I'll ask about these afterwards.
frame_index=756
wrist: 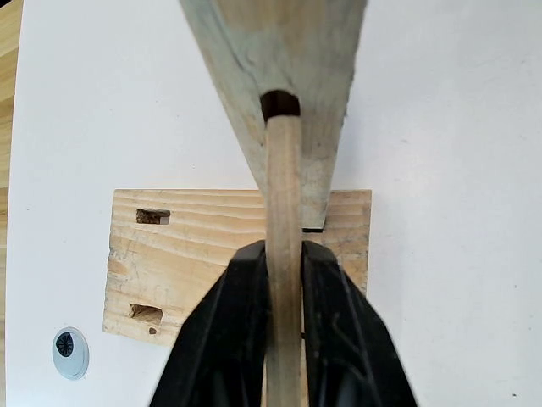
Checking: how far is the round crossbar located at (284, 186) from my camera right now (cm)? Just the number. 7.5
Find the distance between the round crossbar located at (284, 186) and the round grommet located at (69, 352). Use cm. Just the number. 31.5
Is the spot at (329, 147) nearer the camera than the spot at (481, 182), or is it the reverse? spot at (329, 147)
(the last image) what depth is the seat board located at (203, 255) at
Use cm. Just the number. 16.2
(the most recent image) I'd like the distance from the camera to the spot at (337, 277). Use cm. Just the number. 6.8
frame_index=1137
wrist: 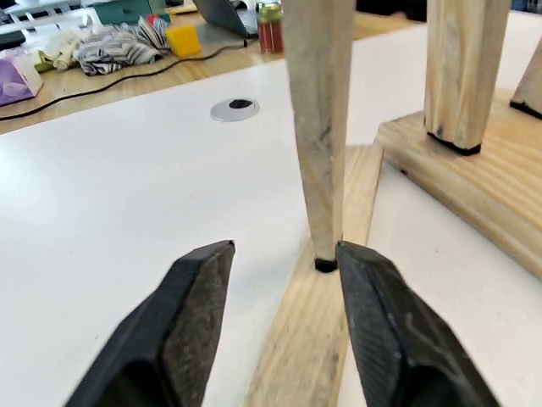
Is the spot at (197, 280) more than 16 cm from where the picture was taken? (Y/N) N.
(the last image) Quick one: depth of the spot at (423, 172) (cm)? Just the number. 19.1
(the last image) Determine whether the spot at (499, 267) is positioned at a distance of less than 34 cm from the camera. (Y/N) Y.
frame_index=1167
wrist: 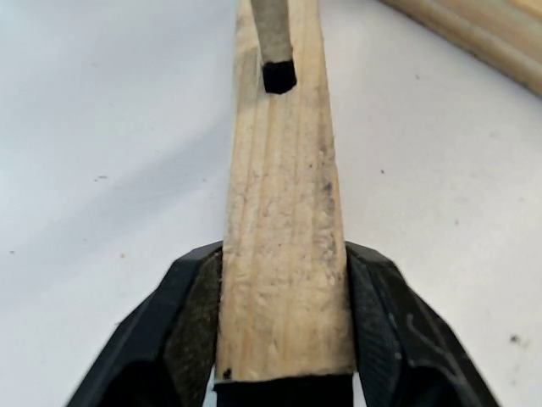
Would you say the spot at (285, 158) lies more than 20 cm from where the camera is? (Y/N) N.
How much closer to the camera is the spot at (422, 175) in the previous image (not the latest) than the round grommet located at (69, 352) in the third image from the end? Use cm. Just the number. 6.5
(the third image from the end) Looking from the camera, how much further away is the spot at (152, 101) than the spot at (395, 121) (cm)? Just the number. 6.0
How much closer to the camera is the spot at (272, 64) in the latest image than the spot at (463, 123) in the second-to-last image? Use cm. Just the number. 6.6
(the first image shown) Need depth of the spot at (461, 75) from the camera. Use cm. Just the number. 16.7
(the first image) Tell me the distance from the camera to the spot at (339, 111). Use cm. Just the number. 6.9
